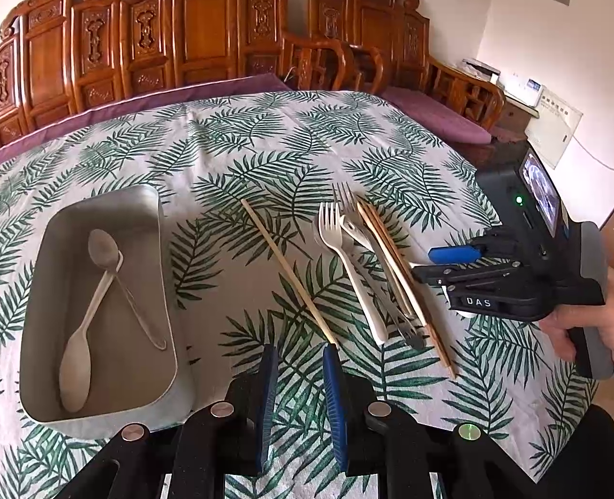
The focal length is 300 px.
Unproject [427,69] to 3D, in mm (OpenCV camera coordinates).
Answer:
(652, -995, 1293)

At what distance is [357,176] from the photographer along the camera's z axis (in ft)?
1.295

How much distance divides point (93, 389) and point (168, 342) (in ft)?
0.244

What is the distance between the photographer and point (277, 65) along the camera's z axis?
3.644 feet

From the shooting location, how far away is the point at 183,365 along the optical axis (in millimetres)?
156

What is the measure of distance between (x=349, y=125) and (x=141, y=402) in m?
0.539

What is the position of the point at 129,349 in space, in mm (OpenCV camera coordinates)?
(-137, 74, 189)

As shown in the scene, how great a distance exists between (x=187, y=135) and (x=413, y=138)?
420mm

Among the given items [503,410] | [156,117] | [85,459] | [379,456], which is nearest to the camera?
[379,456]

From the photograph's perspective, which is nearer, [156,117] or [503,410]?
[503,410]

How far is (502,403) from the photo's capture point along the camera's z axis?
191mm

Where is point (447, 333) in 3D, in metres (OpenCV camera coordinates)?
(0.128, 0.073, 0.239)

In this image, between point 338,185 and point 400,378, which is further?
point 338,185

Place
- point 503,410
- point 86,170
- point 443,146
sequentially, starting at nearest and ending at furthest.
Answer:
point 503,410 < point 86,170 < point 443,146

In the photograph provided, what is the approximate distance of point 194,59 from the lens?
96.5cm

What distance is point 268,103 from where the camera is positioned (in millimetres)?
561

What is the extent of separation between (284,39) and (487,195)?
1.236 m

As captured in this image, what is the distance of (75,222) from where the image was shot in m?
0.225

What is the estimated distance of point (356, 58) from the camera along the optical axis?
81.2cm

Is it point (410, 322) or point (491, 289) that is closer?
point (491, 289)

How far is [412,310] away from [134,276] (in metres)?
0.255

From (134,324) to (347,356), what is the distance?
0.173 metres

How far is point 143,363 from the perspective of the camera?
0.184 metres
